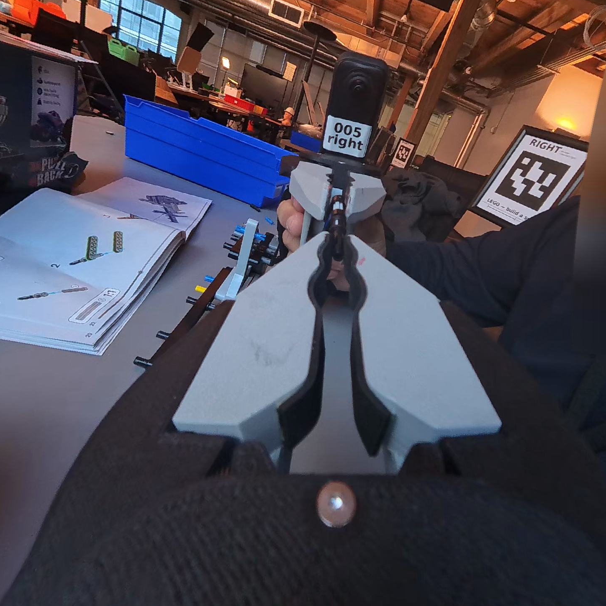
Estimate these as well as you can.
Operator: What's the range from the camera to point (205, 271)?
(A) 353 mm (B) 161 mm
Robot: A
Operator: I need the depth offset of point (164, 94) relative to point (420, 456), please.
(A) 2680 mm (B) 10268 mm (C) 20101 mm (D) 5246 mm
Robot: A
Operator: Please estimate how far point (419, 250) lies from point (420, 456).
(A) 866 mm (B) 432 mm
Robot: B
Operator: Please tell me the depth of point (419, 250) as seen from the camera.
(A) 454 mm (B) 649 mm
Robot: A
